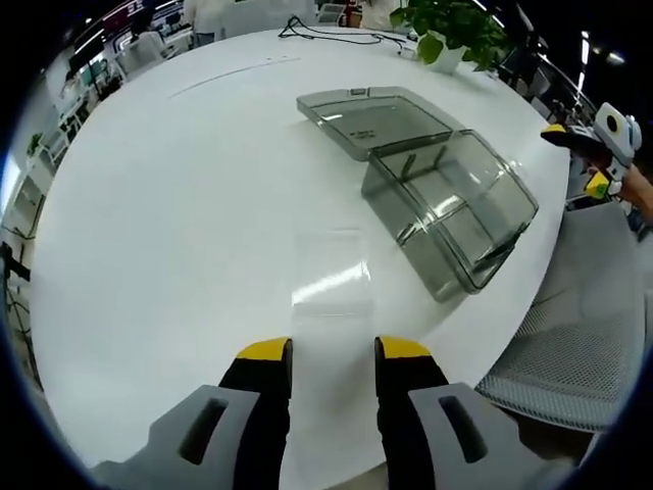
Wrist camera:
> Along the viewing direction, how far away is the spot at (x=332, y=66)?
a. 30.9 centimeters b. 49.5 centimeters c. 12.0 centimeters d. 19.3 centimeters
a
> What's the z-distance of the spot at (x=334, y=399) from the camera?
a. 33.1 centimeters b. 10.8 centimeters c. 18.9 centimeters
b
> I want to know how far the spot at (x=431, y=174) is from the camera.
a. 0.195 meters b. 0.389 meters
a
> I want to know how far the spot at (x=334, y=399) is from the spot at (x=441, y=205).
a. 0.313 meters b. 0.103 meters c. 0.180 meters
c
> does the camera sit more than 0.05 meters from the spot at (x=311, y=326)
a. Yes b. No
a
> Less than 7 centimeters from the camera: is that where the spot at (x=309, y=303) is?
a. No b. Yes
a
